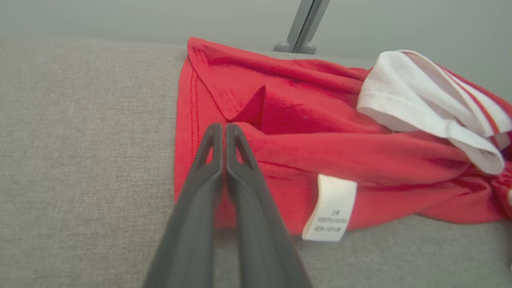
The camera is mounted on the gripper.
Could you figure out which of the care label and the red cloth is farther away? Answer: red cloth
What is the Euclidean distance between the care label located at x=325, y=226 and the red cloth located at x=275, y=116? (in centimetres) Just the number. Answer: 7
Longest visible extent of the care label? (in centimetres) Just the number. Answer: 3
